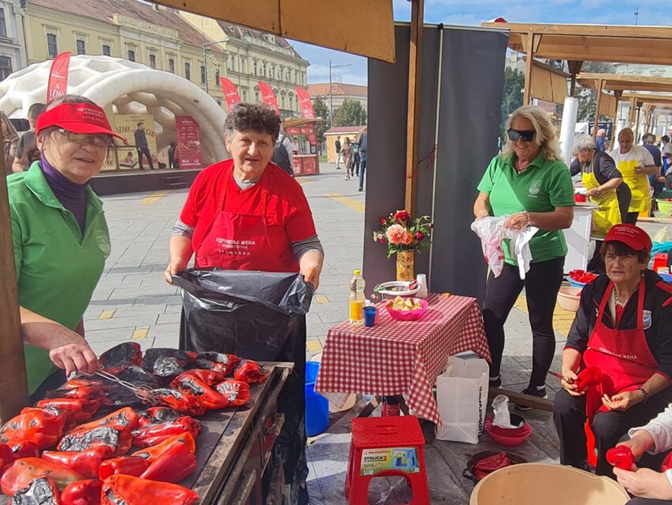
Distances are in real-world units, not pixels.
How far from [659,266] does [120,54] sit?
36.8 m

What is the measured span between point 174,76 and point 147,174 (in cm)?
395

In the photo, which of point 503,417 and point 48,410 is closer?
point 48,410

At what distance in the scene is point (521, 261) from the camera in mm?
3046

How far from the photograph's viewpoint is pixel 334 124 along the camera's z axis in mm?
70698

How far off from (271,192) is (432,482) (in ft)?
5.84

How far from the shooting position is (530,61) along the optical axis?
546 cm

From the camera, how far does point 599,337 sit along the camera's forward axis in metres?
2.45

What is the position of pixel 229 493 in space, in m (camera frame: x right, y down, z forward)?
(-0.27, 0.62, 1.32)

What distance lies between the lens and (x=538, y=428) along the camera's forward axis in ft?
10.7

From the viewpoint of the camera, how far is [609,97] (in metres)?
15.4

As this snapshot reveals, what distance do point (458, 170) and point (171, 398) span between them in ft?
9.55

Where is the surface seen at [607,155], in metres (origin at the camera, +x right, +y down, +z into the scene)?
(3.56, -1.27, 6.39)

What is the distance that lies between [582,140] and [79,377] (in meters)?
6.76

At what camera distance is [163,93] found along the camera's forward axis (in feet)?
64.6

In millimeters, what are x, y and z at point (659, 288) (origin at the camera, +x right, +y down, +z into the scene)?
(1563, 173, 2340)

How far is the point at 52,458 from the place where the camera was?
128cm

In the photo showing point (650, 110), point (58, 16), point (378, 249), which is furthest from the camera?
point (58, 16)

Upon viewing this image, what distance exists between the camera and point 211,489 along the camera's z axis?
4.05 feet

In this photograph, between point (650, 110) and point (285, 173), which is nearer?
point (285, 173)

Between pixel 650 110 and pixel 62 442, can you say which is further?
pixel 650 110

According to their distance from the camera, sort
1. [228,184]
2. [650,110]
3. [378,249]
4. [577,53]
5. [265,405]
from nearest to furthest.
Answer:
[265,405]
[228,184]
[378,249]
[577,53]
[650,110]

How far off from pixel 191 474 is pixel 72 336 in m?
0.59
